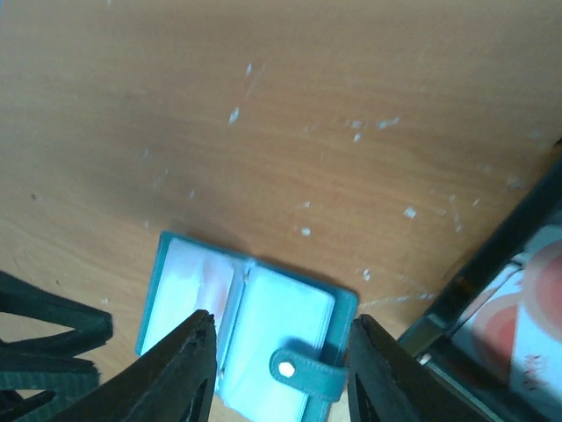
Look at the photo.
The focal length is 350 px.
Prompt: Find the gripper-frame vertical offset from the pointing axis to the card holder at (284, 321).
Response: down 3.6 inches

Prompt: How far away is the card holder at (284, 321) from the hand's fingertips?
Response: roughly 5.1 inches

